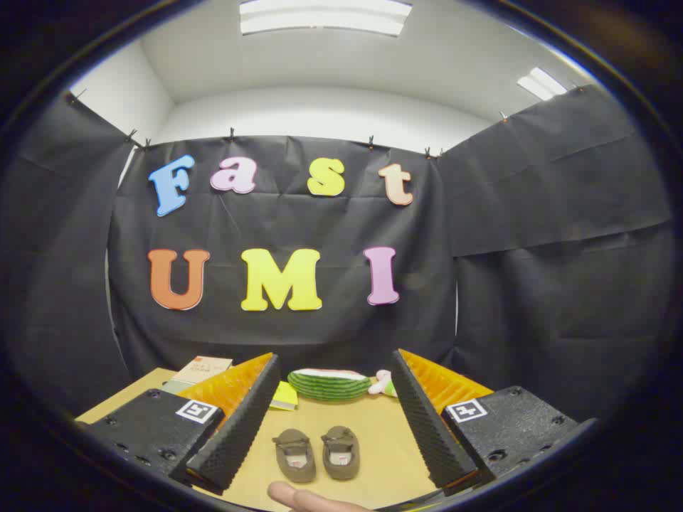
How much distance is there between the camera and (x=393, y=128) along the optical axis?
5.782 feet

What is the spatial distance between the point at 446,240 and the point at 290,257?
0.859 m

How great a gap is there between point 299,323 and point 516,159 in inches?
54.10

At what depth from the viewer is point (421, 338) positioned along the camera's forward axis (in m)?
1.090

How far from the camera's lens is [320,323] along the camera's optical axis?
101.9 cm

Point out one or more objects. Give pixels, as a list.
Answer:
- table (385,441)

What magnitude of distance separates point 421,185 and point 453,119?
1665 mm

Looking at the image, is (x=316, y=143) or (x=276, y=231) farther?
(x=316, y=143)

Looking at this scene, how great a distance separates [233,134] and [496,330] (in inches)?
78.22

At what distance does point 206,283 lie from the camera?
3.137ft

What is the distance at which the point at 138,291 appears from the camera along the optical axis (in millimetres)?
835

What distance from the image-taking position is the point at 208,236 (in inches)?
40.25

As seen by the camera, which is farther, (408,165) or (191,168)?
(408,165)

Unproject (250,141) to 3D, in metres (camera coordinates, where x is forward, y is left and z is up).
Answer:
(1.219, 0.559, 0.828)

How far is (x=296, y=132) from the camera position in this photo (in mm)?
1327

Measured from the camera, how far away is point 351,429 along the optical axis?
0.501 meters

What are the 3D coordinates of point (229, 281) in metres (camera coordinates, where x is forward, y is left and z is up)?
(0.986, 0.518, -0.134)

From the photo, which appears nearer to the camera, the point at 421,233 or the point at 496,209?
the point at 496,209
